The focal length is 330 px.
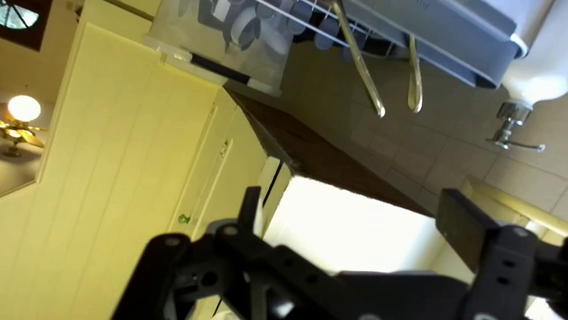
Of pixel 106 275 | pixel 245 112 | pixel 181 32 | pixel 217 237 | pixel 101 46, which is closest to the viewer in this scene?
pixel 217 237

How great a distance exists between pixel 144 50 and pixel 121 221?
2.263 ft

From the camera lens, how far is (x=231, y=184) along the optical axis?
0.652 m

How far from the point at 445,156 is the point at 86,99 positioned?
1.167 m

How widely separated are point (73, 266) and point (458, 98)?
1512 millimetres

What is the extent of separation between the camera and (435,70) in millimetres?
671

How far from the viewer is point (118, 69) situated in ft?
3.800

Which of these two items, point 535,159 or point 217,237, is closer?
point 217,237

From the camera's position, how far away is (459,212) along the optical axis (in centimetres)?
13.8

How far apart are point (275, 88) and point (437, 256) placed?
1.547ft

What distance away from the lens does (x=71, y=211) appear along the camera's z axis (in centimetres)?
126.8

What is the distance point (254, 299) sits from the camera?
0.097 meters

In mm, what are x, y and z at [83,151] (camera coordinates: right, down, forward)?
(-752, -36, 1211)

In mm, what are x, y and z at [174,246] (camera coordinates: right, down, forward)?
(-36, 27, 103)

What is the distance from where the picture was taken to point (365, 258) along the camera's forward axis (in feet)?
1.678

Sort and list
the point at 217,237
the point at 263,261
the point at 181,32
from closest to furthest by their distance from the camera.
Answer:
1. the point at 263,261
2. the point at 217,237
3. the point at 181,32

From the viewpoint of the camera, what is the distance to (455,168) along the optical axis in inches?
22.41

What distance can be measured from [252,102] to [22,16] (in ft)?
12.563

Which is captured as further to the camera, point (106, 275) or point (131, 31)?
point (106, 275)

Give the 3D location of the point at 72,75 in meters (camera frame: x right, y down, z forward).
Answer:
(-0.735, -0.295, 1.122)

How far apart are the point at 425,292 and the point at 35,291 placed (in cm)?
170.9

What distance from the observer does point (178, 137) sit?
1.297m

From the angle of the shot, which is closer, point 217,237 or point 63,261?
point 217,237
